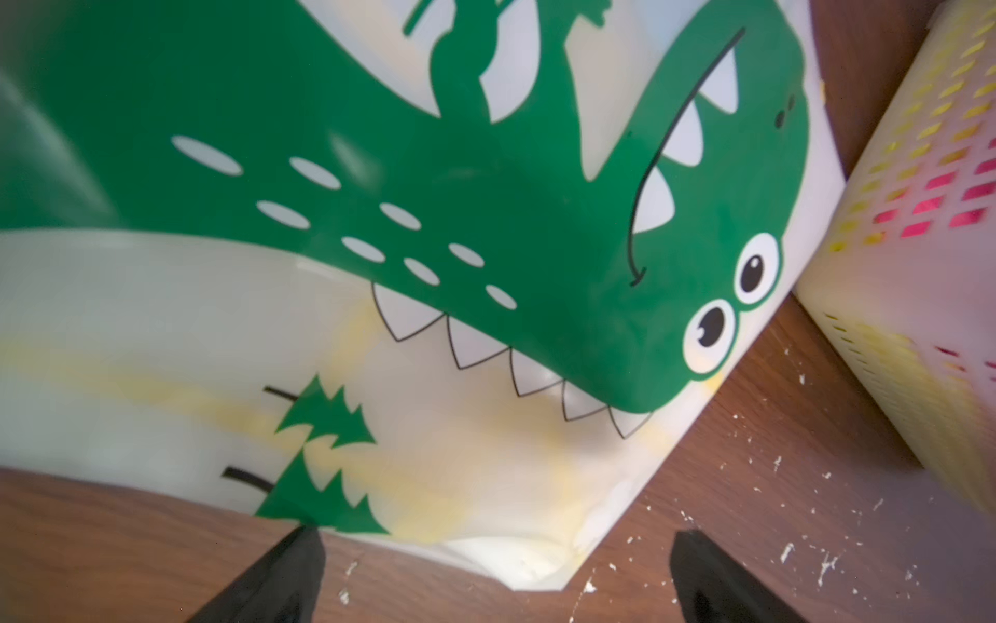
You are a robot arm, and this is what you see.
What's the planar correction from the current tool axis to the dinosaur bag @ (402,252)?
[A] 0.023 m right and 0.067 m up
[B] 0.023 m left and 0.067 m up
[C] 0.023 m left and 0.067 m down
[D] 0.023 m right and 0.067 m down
B
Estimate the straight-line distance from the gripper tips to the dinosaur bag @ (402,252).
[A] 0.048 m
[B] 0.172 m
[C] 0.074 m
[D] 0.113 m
C
